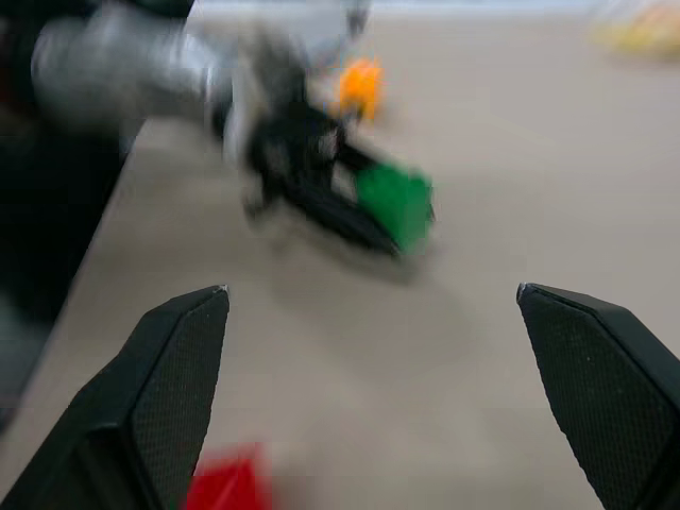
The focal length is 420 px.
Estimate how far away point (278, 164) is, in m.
0.236
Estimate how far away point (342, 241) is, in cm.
24.7
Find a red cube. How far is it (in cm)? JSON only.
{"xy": [227, 485], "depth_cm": 13.3}
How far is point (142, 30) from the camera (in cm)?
27.8
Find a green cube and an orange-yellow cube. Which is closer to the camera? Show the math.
Green cube: pixel (394, 205), depth ≈ 22.2 cm
Orange-yellow cube: pixel (359, 87), depth ≈ 37.4 cm
Compare the depths: 22.2 < 37.4
Answer: green cube
